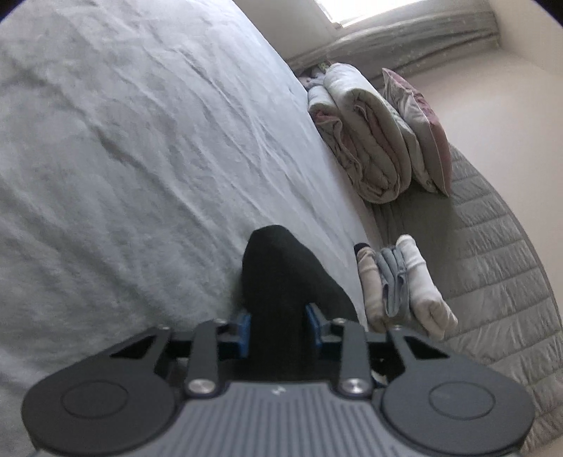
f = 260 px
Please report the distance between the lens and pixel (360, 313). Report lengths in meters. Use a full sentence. The camera sees pixel (360, 313) at a depth of 0.387 m.
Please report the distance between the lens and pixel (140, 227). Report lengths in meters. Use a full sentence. The camera sees pixel (140, 227) at a depth of 0.109 m.
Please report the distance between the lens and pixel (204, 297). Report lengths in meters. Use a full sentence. The camera sees pixel (204, 297) at a depth of 0.129 m.
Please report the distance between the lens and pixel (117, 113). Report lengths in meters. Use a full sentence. The camera sees pixel (117, 113) at a depth of 0.114 m.
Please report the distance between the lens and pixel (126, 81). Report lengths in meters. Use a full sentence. The camera sees pixel (126, 81) at a depth of 0.127 m.
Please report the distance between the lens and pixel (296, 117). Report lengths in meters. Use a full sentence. The camera sees pixel (296, 117) at a depth of 0.569 m.
